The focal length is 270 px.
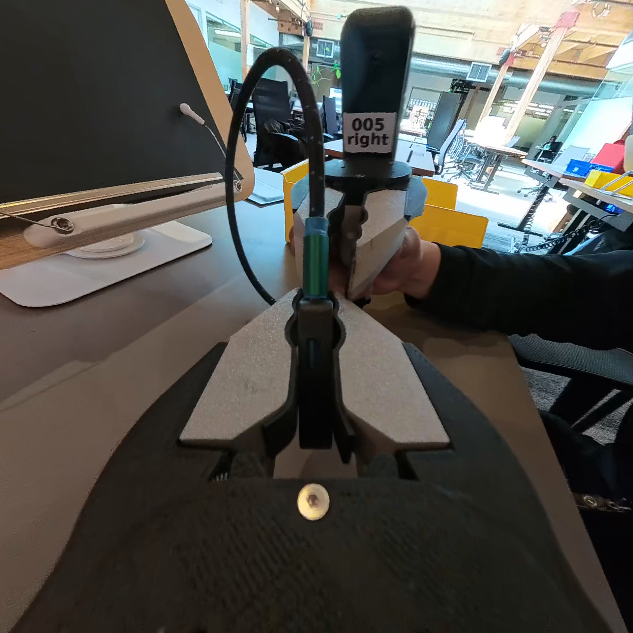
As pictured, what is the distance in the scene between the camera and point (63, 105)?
0.664 feet

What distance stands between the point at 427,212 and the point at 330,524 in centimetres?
37.6

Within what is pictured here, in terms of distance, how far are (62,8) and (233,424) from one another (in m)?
0.353

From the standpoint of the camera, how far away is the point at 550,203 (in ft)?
14.080

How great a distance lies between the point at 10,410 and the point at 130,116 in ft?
0.842

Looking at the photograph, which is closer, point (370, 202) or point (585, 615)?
point (585, 615)

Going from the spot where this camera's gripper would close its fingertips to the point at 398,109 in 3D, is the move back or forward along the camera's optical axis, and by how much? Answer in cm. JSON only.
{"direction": "forward", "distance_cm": 3.6}

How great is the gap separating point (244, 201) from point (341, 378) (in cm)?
57.1

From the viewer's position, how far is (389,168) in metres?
0.200

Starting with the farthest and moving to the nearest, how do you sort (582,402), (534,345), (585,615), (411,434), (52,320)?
(582,402), (534,345), (52,320), (411,434), (585,615)

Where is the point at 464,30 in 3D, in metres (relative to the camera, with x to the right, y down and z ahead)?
(2.771, -5.342, 4.966)

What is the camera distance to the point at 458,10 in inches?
190.01

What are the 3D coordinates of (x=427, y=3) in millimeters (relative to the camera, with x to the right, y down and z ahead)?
(2021, -5703, 4838)

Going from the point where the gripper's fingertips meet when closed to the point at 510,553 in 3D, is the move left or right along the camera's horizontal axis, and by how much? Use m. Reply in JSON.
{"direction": "right", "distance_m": 0.032}

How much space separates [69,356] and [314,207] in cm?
23.4

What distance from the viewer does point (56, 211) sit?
0.633ft

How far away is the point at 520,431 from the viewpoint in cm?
21.8

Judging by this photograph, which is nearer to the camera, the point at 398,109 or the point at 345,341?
the point at 345,341

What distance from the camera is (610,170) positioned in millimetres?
2366

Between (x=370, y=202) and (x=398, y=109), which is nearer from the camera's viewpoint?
(x=370, y=202)

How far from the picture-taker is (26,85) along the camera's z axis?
0.612ft

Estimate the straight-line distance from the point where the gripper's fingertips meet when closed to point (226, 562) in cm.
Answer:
12.3

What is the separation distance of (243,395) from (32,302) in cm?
29.8

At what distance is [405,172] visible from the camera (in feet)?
0.633

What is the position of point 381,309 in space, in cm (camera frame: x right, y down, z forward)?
(8.0, -0.9, 32.8)

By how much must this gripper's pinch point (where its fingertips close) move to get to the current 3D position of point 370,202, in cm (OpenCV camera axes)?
(3.4, -5.6, 1.3)

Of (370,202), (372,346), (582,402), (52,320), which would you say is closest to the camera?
(372,346)
